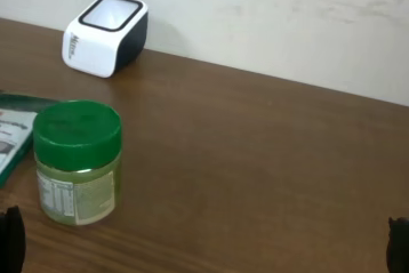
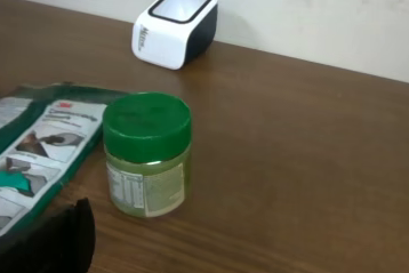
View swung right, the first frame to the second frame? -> No.
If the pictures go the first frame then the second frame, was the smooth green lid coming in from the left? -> Yes.
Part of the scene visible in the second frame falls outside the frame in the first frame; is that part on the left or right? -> Left.
